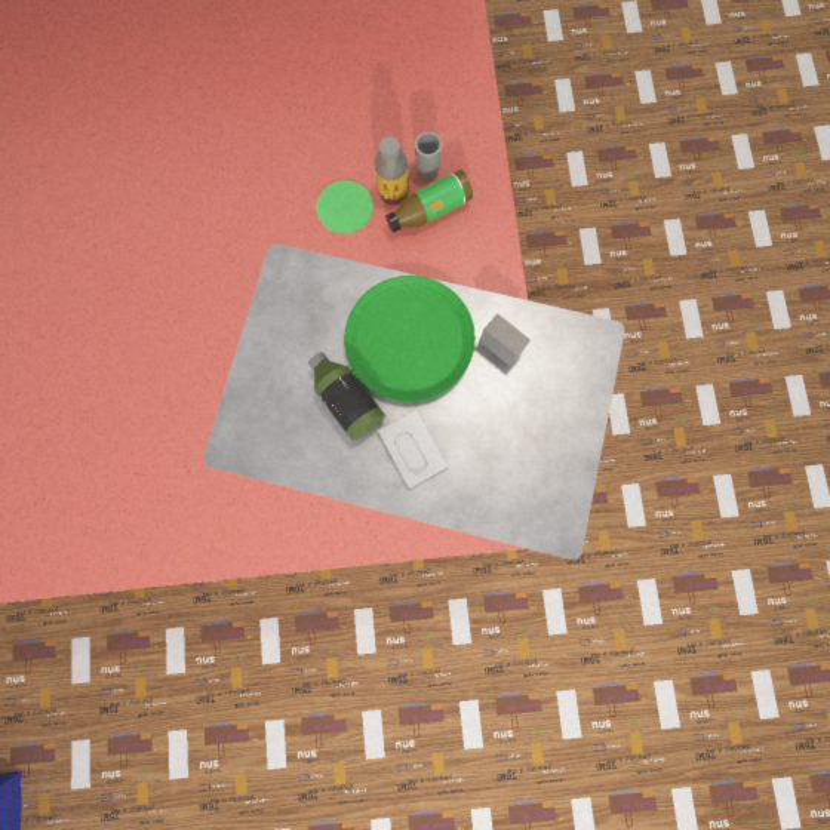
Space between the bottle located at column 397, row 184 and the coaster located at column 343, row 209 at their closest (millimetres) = 15 mm
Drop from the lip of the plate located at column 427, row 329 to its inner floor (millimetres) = 14 mm
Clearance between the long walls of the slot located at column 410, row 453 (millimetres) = 32 mm
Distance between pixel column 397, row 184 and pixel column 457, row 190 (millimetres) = 96 mm
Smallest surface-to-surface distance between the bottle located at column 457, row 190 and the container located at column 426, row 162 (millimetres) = 23 mm
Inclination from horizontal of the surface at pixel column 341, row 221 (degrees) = 0°
